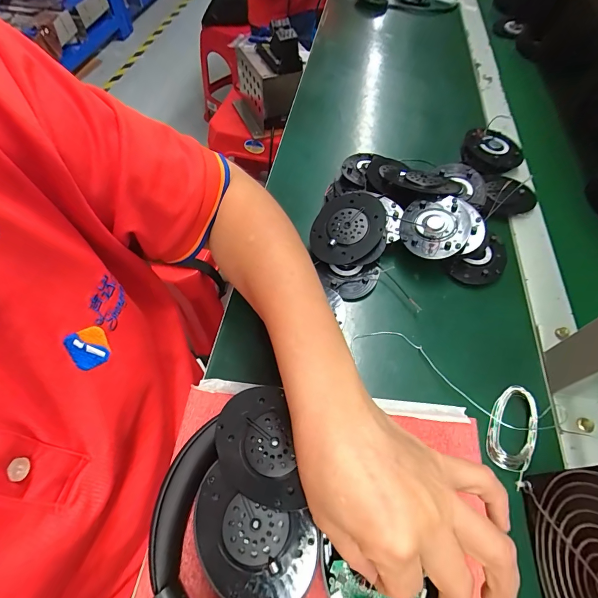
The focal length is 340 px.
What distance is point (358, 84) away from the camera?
579mm

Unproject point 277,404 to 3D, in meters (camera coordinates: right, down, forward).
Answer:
(-0.015, 0.077, 0.248)

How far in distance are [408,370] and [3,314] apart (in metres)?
0.287

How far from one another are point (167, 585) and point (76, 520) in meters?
0.072

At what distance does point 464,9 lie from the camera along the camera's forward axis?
695 mm

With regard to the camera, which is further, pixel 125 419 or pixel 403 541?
pixel 125 419

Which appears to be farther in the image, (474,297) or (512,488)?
(474,297)

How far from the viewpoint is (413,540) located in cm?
15.6

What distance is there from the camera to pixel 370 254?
34.6cm

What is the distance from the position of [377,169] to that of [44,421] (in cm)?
40.3

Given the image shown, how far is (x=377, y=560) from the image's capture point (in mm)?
160

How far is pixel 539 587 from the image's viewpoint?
229 millimetres

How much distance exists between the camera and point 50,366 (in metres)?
0.196

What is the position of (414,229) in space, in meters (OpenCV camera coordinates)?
(0.121, -0.073, 0.359)

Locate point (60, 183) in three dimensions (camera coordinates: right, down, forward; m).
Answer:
(-0.133, -0.065, 0.190)

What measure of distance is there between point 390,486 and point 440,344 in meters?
0.180

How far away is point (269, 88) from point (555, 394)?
1103 mm

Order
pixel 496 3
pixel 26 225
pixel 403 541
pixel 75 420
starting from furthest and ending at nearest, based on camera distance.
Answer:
pixel 496 3 > pixel 75 420 > pixel 26 225 > pixel 403 541

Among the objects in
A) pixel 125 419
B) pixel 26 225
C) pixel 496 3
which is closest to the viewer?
pixel 26 225

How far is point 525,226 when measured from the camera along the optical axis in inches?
15.69

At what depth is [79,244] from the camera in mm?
211

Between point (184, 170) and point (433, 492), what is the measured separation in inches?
10.08

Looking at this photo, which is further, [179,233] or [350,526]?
[179,233]
